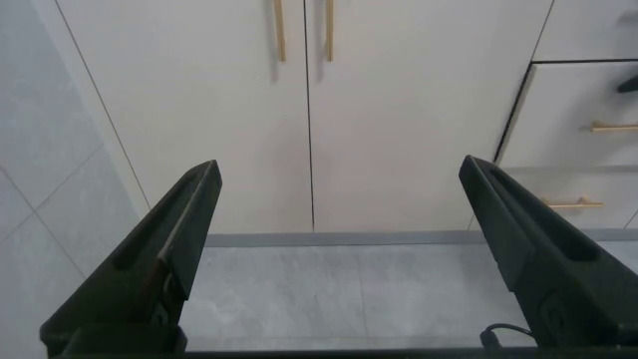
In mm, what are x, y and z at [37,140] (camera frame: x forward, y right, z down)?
(523, -452, -70)

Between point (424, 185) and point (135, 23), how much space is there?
67.5 cm

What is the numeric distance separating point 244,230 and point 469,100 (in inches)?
24.41

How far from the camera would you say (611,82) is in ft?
2.11

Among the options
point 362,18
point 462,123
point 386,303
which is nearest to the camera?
point 362,18

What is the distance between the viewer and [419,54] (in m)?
0.59

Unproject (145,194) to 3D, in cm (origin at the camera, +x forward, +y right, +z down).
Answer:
(77.6, -41.1, 2.7)

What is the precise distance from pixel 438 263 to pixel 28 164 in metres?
0.94

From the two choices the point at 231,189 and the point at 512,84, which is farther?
the point at 231,189

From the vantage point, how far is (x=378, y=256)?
947 millimetres

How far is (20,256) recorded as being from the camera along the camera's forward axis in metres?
0.49

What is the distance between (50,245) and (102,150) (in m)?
0.22

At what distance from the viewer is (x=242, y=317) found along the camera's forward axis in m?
0.82

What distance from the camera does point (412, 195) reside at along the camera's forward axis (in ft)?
2.65

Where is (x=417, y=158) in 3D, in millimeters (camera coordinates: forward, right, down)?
(735, 225, -58)

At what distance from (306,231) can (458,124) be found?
461 mm

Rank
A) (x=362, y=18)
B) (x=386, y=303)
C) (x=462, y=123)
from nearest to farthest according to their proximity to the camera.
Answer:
1. (x=362, y=18)
2. (x=462, y=123)
3. (x=386, y=303)

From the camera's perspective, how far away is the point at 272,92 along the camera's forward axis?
24.82 inches

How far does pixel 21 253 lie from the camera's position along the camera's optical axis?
0.49 metres

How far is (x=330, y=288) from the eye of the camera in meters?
0.88

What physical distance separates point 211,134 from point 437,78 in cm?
46.4

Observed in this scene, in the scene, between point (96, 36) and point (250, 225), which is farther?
point (250, 225)

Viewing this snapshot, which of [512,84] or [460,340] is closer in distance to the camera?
[512,84]
